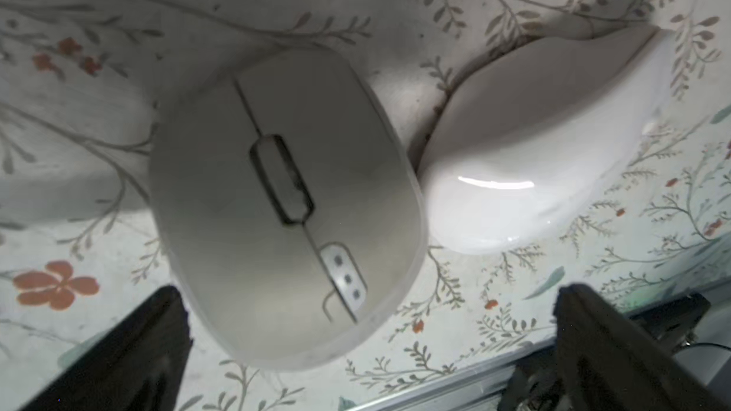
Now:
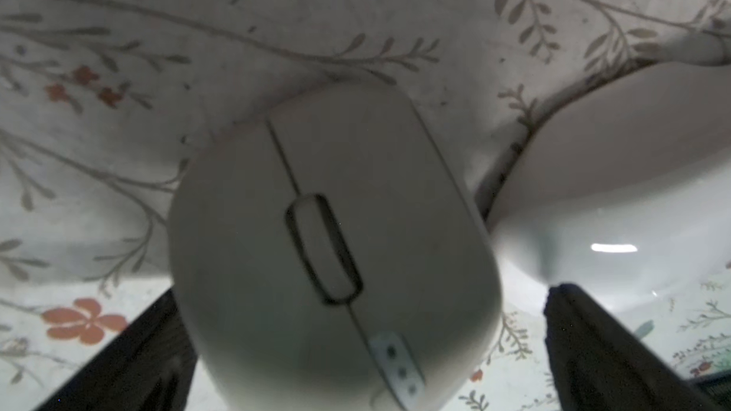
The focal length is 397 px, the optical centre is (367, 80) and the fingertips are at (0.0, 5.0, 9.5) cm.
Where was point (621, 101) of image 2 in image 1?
[515, 68]
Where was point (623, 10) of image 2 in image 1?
out of view
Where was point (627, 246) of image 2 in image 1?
[526, 182]
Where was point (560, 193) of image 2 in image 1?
[471, 141]
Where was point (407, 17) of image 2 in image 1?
out of view
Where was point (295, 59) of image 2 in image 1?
[253, 33]
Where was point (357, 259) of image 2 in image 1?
[310, 186]
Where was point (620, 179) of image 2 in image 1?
[512, 125]
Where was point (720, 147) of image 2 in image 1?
[582, 97]
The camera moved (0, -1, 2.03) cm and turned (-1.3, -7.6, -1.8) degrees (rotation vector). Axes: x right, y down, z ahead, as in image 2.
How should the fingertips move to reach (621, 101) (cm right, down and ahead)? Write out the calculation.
In image 1: (515, 68)
Lens distortion: small
Corrected for the turn = (515, 68) rotated by (1.3, 7.6, 1.8) degrees = (579, 64)
Disparity in x = 579 − 621 = -42 px
Pixels from centre = 579 − 367 = 212 px
Depth = (focal length × move right − pixels from centre × move ahead) / disparity = (397 × 0 − 212 × 2.03) / (-42) = (0 − 430.36) / (-42) = -430.36 / (-42) = 10.2 cm
Right of the camera = (x − centre x) × depth / focal length = (621 − 367) × 10.2 / 397 = 6.5 cm
Down from the camera = (y − centre y) × depth / focal length = (101 − 80) × 10.2 / 397 = 0.5 cm
Offset = (right, down, depth) − fingertips = (6.5, 0.5, 10.2) − (0.0, 5.0, 9.5) = (6.5, -4.5, 0.7) cm
Between the fingers? no
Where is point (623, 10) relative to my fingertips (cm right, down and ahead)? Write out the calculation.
In image 1: out of view, so can't triangulate
Depth ≈ 9.7 cm
Right of the camera = (x − centre x) × depth / focal length = (623 − 367) × 9.7 / 397 = 6.3 cm
Down from the camera = (y − centre y) × depth / focal length = (10 − 80) × 9.7 / 397 = -1.7 cm
Offset = (right, down, depth) − fingertips = (6.3, -1.7, 9.7) − (0.0, 5.0, 9.5) = (6.3, -6.7, 0.2) cm
Between the fingers? no
